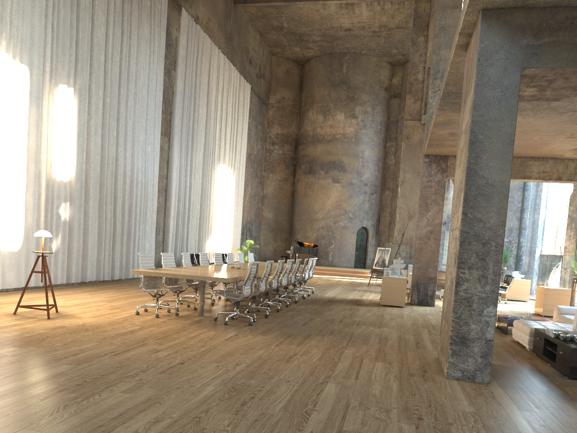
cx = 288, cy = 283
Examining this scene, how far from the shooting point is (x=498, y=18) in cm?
503

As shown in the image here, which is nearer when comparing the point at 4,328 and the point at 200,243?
the point at 4,328

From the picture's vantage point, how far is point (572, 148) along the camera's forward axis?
1081cm

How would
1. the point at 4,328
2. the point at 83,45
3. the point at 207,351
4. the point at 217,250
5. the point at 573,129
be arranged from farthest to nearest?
the point at 217,250 > the point at 83,45 > the point at 573,129 > the point at 4,328 > the point at 207,351

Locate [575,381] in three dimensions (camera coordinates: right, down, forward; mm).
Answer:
(3254, 1115, 5612)

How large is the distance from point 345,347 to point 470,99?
3367 millimetres

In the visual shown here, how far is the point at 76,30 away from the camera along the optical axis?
1107cm

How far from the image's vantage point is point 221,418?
12.0 ft

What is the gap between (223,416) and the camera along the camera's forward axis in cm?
371

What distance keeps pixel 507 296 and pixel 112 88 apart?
13.5m

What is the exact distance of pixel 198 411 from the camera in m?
3.79

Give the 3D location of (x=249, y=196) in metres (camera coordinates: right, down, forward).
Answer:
(-1.97, -4.43, 25.21)

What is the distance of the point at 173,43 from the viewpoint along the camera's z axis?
15.8 meters

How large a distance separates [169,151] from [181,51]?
10.6 ft

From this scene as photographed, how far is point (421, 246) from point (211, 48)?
451 inches

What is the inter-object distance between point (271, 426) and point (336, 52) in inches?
1029

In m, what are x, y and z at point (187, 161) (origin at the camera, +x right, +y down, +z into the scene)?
(-3.51, -4.23, 17.17)

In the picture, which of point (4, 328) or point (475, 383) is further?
point (4, 328)

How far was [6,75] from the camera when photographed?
9.13m

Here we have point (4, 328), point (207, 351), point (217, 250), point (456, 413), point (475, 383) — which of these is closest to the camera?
point (456, 413)

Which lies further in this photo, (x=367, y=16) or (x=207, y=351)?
(x=367, y=16)

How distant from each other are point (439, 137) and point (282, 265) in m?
4.45

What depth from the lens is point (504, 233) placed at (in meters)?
5.14
